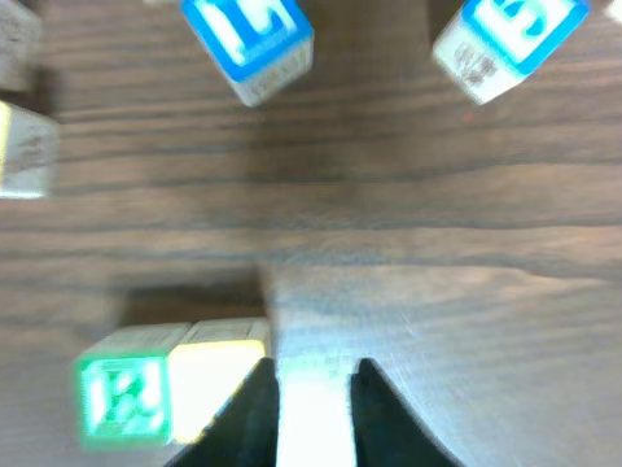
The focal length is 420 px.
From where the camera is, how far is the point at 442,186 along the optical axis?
0.533 ft

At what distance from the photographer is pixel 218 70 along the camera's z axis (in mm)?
158

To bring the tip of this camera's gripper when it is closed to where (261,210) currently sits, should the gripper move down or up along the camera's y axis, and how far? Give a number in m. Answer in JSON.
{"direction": "up", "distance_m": 0.042}

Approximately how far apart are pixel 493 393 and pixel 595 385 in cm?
4.2

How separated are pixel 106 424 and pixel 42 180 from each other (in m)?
0.091

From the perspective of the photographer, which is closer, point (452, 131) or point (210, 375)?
point (210, 375)

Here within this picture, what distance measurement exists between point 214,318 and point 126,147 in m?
0.073

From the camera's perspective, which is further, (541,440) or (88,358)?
(541,440)

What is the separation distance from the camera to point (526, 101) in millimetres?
162

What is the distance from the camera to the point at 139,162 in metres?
0.159

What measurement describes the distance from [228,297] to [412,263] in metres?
0.073

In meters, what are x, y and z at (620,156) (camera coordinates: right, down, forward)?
(0.122, -0.030, 0.164)

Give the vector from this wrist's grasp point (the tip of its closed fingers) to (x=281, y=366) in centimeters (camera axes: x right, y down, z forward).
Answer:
(-1.1, 1.8, 7.0)

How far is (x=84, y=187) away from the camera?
0.160m

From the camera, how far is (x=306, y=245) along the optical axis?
0.533 ft

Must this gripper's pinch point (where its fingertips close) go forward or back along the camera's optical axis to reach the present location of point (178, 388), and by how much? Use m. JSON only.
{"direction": "forward", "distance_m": 0.038}

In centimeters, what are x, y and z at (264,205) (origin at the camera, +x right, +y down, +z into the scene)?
(-1.8, -1.1, 16.1)

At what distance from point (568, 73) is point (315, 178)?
106 millimetres

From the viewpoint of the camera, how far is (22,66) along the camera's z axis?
15.2 centimetres

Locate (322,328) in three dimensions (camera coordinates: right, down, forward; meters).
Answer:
(0.004, 0.037, 0.165)

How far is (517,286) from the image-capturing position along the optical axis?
0.543 ft

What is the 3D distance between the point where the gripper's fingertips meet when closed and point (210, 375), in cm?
5.0

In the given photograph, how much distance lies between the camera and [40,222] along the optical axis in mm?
160

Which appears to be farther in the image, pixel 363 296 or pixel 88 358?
pixel 363 296

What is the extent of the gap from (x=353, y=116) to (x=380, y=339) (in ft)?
0.285
